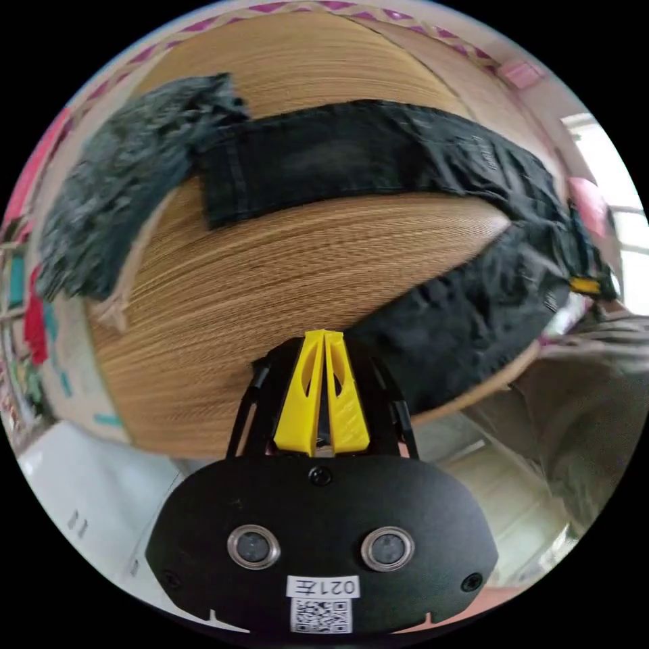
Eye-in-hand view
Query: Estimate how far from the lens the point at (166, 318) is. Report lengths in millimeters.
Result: It's 235 millimeters away.
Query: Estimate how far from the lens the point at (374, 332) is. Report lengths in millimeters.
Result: It's 256 millimeters away.
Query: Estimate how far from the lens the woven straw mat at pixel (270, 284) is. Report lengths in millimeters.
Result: It's 241 millimeters away.
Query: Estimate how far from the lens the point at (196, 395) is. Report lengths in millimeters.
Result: It's 259 millimeters away.
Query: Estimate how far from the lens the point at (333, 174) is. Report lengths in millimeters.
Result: It's 215 millimeters away.
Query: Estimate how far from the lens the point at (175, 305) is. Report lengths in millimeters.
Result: It's 233 millimeters away.
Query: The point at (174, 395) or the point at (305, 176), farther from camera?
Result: The point at (174, 395) is the farther one.
